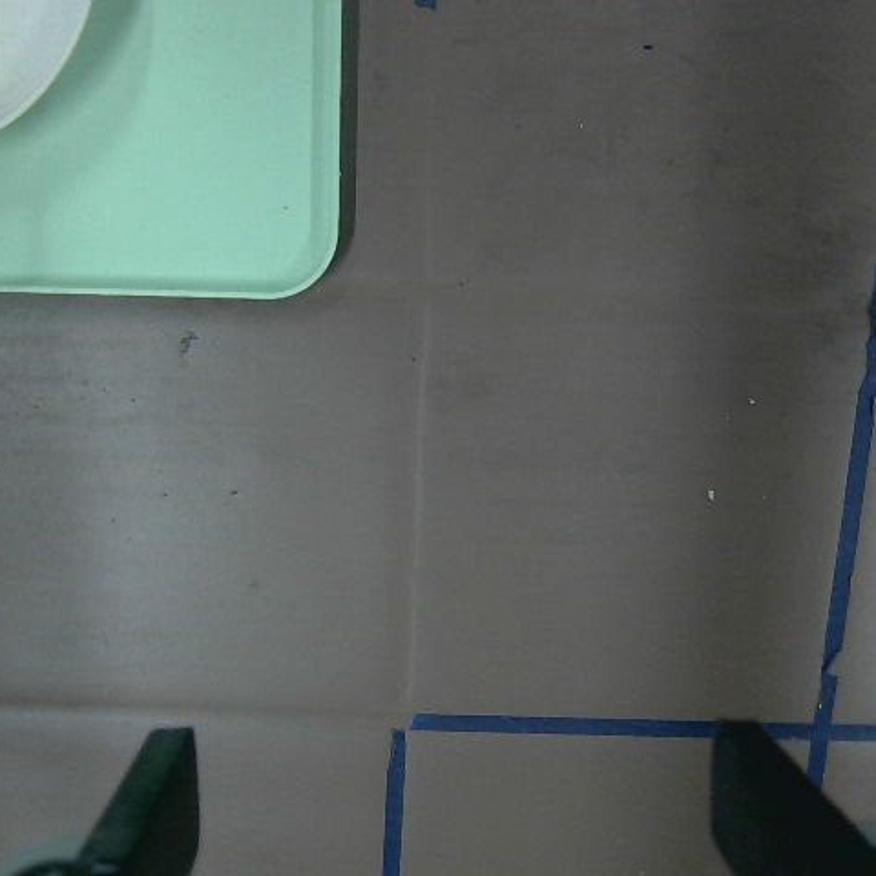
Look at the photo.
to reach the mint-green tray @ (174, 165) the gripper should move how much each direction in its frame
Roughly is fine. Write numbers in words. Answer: Left one hundred nineteen millimetres, then up one hundred sixty-five millimetres, then forward two hundred seventy-two millimetres
